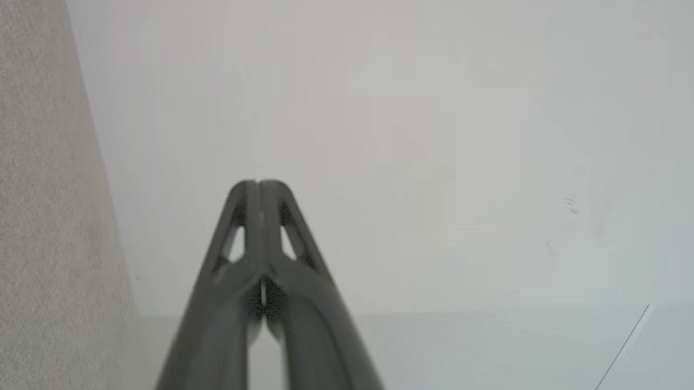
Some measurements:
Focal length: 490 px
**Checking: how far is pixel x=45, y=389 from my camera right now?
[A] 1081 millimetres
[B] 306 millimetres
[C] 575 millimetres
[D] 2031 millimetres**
B

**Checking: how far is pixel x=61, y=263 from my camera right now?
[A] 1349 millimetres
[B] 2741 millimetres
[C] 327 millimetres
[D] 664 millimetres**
C

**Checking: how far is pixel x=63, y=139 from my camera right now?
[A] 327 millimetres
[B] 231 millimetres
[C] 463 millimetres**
A

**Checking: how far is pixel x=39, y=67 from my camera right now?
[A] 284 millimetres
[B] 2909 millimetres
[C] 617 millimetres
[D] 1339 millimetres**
A

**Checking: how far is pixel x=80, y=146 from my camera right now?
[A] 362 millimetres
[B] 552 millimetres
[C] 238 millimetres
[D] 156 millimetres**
A

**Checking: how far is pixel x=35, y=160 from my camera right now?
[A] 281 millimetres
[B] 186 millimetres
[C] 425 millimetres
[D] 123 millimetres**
A

